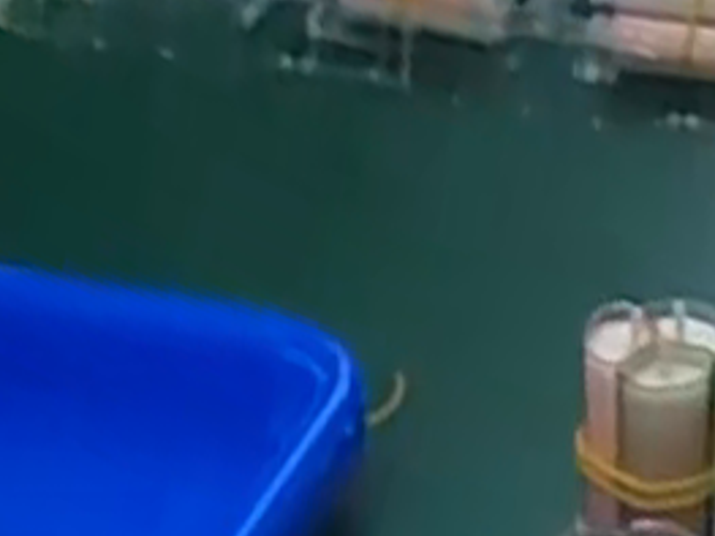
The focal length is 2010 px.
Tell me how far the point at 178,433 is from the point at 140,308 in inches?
1.35

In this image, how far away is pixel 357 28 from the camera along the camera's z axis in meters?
0.724

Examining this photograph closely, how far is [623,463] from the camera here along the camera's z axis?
1.554 feet

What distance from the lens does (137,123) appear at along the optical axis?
2.482 ft

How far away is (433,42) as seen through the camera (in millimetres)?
705

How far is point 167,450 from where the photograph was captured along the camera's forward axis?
54.1cm

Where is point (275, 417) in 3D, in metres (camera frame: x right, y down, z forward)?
(-0.020, 0.038, 0.523)

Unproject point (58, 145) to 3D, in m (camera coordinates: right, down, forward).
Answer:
(-0.111, -0.046, 0.782)

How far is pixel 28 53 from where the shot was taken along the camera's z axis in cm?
76.5

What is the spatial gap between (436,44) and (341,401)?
0.224 meters

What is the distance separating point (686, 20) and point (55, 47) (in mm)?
235

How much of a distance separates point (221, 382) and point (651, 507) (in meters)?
0.119

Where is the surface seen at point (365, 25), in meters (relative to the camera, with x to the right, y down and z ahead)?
(0.003, -0.086, 0.721)

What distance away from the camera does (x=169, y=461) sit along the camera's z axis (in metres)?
0.543

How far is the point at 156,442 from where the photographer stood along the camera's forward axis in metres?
0.542

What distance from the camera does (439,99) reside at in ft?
2.241
